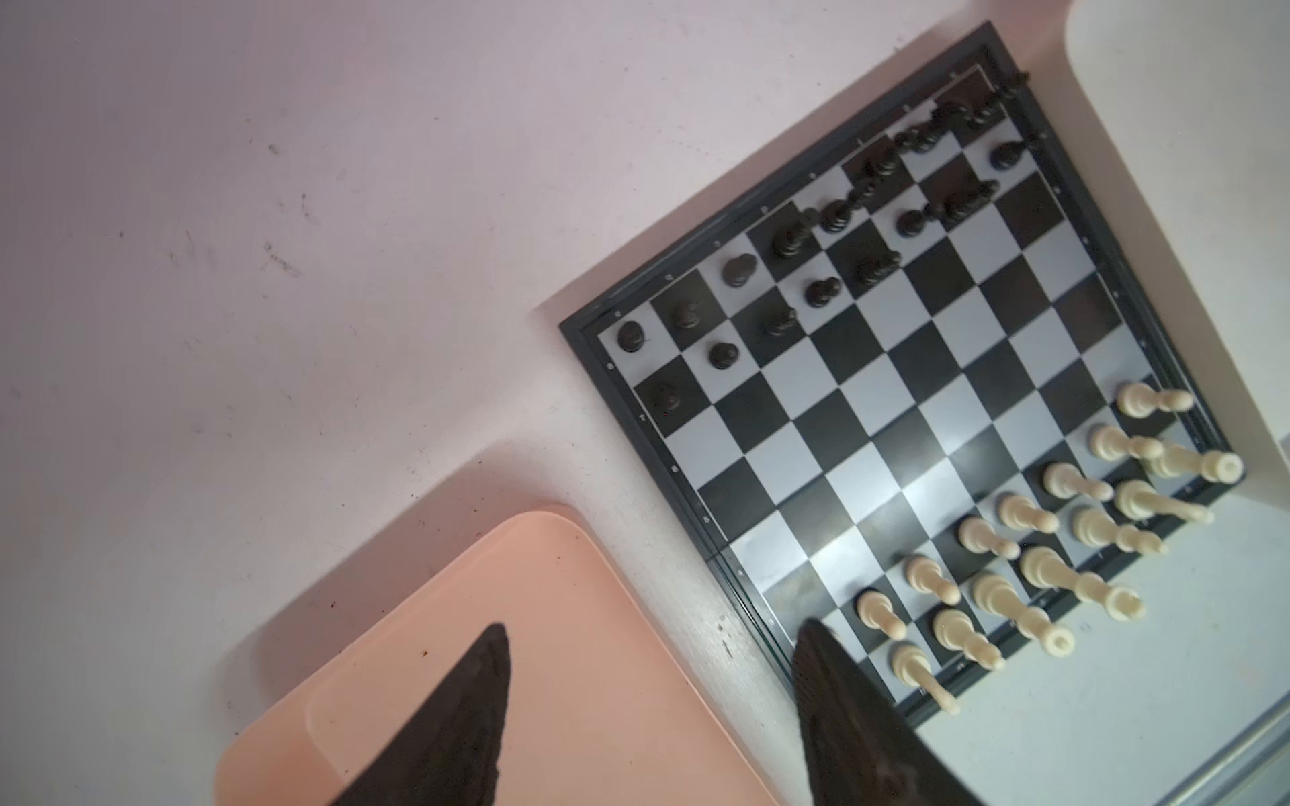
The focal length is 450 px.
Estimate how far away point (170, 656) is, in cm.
22.4
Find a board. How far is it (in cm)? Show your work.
Location: (822, 455)
Opposite edges: (766, 179), (1066, 610)
Size in pixels = sqrt((1066 - 766)**2 + (610 - 179)**2) = 525 px
Actual size ~ 24.8 cm
Depth = focal length * actual size / size in pixels = 450 * 24.8 / 525 = 21.3 cm
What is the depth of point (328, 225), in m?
0.22
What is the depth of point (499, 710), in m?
0.09
